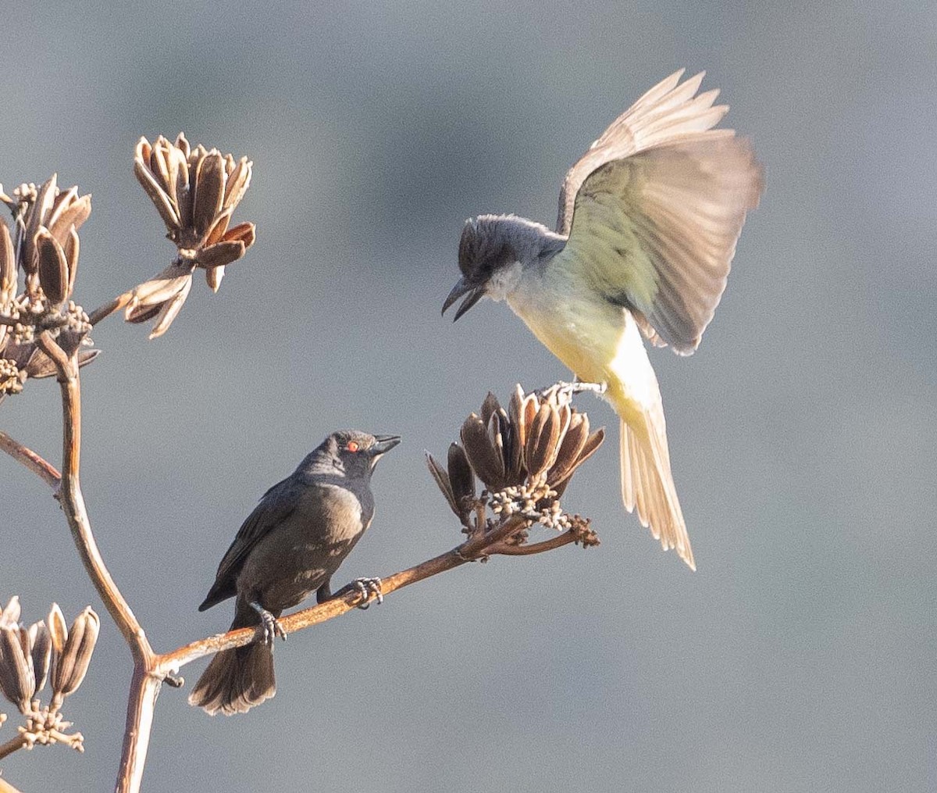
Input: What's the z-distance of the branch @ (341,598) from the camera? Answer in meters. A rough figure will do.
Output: 0.98 meters
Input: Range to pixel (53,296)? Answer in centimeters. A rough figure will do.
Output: 90 centimeters
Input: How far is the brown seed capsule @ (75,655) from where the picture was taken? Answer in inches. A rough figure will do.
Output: 37 inches
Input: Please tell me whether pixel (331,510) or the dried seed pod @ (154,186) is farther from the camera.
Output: pixel (331,510)
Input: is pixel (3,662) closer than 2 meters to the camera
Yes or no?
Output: yes
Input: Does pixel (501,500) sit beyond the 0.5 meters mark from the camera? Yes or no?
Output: yes
